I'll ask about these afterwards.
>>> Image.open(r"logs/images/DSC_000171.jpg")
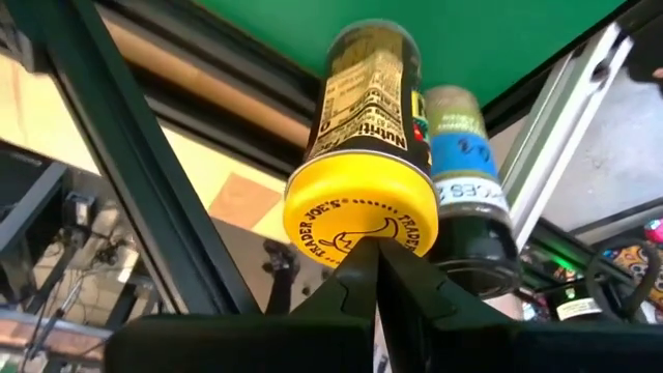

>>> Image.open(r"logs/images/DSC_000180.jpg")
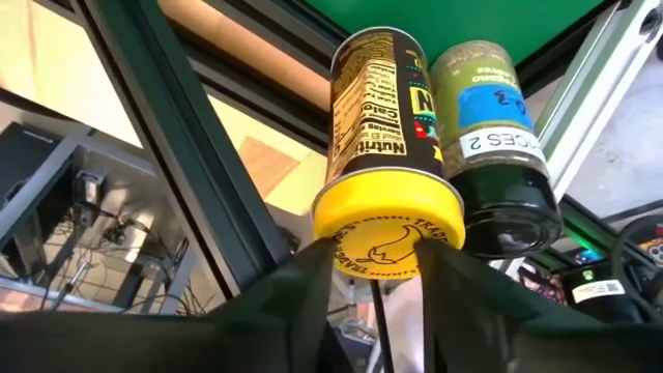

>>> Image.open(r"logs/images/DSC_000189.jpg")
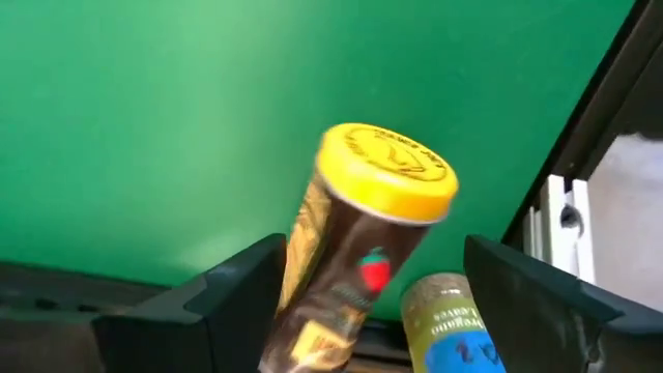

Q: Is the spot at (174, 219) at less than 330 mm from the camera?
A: yes
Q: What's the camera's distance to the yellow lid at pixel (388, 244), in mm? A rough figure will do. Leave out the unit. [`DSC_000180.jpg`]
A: 104
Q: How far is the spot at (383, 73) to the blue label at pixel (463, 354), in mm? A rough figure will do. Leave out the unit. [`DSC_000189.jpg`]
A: 114
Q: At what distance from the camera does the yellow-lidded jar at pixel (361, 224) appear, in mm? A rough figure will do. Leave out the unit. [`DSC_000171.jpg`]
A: 105
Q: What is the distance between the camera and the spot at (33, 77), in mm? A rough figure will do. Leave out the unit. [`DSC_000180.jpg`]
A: 241
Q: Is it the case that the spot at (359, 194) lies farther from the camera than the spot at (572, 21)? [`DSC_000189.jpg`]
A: no
